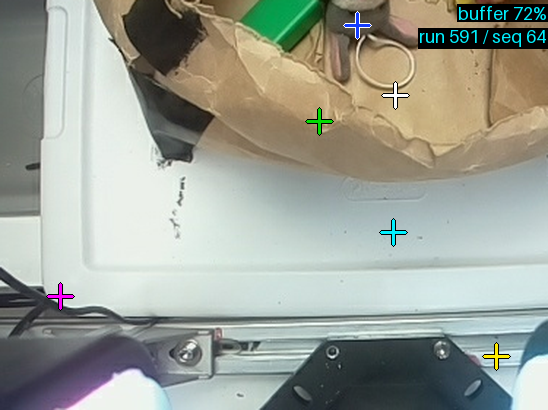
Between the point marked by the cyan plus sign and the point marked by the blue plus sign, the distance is 4.8in.
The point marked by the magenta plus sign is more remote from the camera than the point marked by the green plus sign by 5.7in.
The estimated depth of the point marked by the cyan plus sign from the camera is 11.1in.
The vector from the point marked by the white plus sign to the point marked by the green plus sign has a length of 5.5in.
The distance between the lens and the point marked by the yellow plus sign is 10.7in.
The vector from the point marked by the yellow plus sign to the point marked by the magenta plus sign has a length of 10.4in.
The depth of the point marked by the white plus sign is 11.1in.
